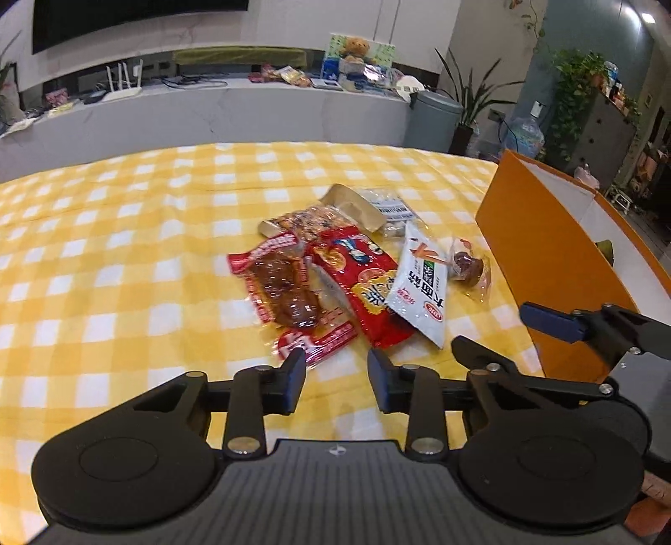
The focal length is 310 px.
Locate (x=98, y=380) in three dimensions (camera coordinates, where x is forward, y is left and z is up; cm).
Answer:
(16.7, 17.0, -7.3)

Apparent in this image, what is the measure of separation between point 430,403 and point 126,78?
69.10 inches

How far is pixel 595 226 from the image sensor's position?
14.48 inches

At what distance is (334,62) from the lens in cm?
135.7

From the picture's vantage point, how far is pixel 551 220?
0.25 metres

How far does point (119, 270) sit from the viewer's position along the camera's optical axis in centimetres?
23.8

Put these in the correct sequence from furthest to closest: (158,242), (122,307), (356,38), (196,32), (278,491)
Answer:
(356,38) → (196,32) → (158,242) → (122,307) → (278,491)

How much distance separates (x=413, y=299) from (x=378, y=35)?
172.6 centimetres

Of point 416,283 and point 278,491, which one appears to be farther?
point 416,283

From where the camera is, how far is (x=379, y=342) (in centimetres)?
21.7

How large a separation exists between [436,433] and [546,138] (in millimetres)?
2817

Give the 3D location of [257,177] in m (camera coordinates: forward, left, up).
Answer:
(0.384, 0.103, 0.133)

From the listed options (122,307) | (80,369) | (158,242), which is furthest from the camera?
(158,242)

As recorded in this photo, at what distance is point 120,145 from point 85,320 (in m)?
1.41

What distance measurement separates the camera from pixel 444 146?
143.7 centimetres

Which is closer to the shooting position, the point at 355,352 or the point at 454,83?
the point at 355,352

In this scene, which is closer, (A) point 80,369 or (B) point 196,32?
(A) point 80,369

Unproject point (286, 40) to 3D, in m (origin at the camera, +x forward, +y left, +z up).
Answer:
(1.234, 0.255, 1.218)

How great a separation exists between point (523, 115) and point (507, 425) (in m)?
2.57

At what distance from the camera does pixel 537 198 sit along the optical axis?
27.4 centimetres

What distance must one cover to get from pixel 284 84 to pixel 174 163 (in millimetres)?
1173

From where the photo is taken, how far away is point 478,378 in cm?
9.0

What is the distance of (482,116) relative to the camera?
183.7 cm
